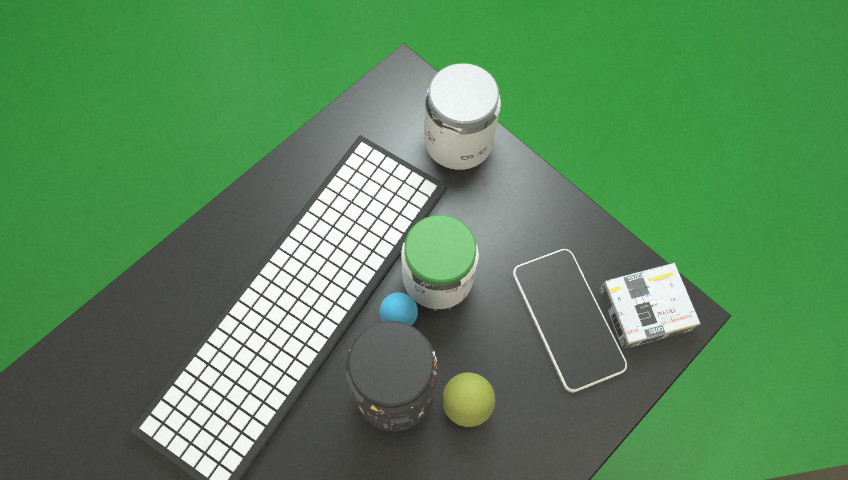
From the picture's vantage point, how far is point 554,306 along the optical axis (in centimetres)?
85.6

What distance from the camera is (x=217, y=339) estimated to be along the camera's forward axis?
32.57 inches

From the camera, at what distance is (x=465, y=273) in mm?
775

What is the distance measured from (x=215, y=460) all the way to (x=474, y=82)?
1.640 feet

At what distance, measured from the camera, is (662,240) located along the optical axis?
1.741m

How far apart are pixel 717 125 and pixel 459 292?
4.283 ft

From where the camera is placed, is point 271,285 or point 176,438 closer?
point 176,438

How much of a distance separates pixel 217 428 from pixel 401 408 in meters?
0.228

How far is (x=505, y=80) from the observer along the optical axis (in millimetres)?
1903

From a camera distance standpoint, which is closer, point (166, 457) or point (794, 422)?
point (166, 457)

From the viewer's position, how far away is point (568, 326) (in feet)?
2.778

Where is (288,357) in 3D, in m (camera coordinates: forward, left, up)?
(0.821, 0.150, -0.130)

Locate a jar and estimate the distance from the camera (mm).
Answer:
(392,375), 683 mm

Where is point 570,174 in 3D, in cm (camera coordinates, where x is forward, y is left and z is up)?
(180.3, -35.5, 15.9)

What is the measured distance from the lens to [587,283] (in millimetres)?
868

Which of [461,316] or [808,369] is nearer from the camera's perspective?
[461,316]

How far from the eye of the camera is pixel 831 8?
6.570ft

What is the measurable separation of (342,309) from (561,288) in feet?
0.833
